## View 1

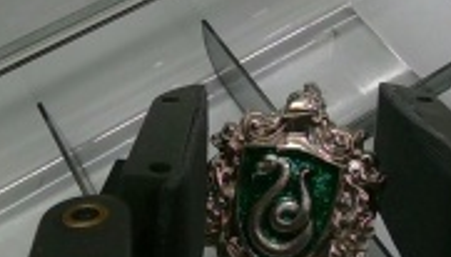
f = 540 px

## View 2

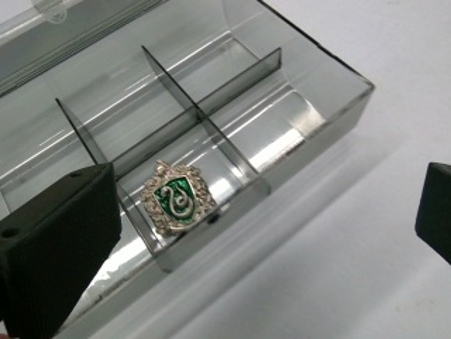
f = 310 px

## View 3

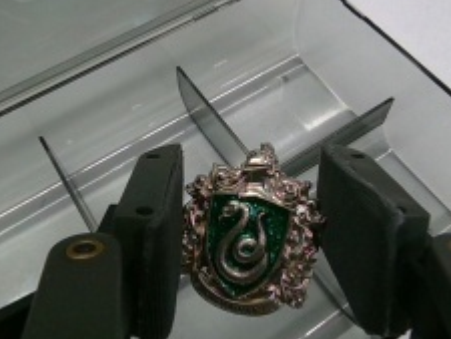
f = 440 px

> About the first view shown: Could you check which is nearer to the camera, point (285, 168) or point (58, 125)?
point (285, 168)
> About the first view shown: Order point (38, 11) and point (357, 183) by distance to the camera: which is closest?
point (357, 183)
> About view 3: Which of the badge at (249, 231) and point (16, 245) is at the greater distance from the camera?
point (16, 245)
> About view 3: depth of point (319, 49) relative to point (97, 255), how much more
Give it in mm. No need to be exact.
126
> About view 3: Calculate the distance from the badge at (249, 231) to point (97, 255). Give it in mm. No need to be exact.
32
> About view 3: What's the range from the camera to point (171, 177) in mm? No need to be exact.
91
